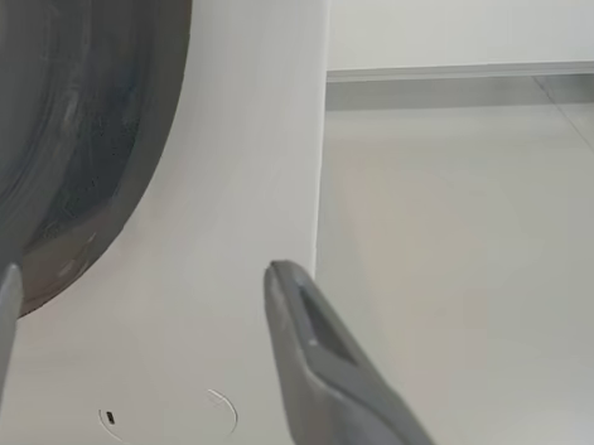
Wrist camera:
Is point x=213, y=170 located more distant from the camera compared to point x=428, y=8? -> nope
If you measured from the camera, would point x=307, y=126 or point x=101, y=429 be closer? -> point x=307, y=126
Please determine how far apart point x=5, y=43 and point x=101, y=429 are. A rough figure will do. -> 15 inches
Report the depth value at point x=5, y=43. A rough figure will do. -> 11 inches
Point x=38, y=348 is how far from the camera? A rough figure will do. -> 18 inches
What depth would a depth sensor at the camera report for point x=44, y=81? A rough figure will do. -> 11 inches
